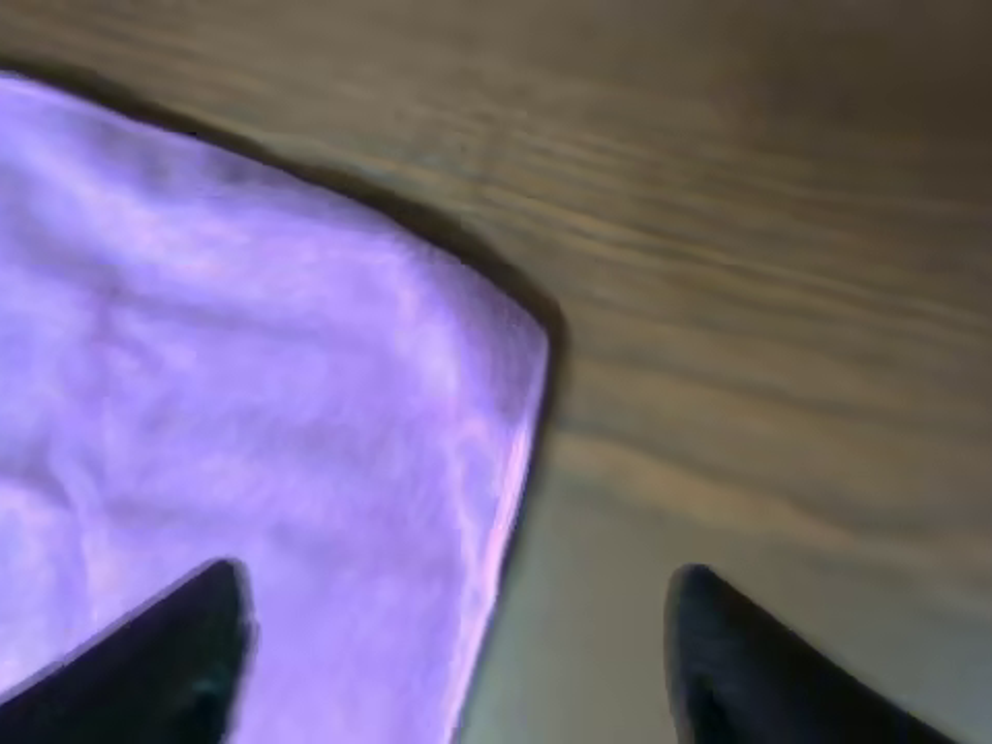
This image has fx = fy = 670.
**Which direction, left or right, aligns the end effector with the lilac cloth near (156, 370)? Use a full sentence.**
In this image, the lilac cloth near (156, 370) sits on the gripper's left.

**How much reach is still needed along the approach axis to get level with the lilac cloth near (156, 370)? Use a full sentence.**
The lilac cloth near (156, 370) lies ahead of the gripper tips, along the gripper axis, by 145 mm.

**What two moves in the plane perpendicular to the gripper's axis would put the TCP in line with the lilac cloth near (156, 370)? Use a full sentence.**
The gripper should go 108 mm to the left and 29 mm down.

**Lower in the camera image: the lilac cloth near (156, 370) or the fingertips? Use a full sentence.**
In the camera image, the fingertips appear lower than the lilac cloth near (156, 370).

